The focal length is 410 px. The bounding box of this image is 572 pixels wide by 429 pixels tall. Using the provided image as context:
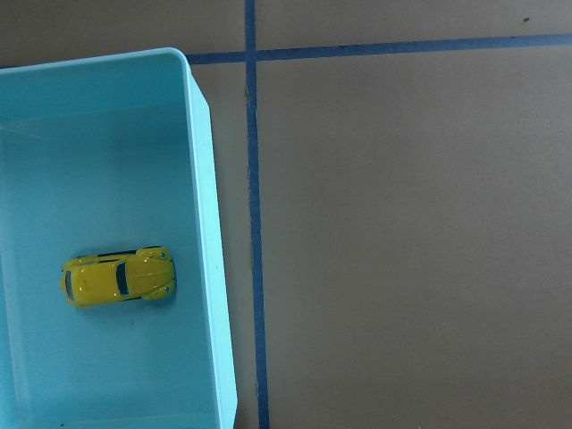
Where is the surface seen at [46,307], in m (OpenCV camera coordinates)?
(-0.243, 0.095, 0.416)

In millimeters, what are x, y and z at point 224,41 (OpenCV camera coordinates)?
(-61, -169, 407)

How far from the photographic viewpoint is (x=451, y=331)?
39.6 cm

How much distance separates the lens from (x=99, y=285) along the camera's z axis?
0.372 meters

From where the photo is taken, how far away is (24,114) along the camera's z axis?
0.402 m

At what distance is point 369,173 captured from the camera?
15.74 inches

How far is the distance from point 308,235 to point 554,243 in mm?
233

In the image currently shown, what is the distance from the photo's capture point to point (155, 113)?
16.09 inches

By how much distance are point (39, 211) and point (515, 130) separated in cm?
47.2

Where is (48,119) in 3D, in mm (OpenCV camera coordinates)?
(-240, -94, 415)

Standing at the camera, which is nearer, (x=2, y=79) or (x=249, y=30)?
(x=2, y=79)

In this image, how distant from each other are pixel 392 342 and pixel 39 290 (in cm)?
35.5

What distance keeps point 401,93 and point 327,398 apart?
0.304 m

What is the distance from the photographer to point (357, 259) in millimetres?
401

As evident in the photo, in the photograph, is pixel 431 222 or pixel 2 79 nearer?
pixel 2 79

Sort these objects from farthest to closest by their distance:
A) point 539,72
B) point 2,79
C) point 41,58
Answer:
point 41,58 → point 539,72 → point 2,79

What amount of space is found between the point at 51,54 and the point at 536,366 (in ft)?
1.857

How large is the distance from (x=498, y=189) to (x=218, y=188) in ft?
0.884

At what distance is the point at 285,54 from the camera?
1.324 feet

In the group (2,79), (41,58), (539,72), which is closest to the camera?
(2,79)

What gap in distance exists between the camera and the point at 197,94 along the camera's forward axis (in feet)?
1.118

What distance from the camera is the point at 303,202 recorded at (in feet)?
1.324
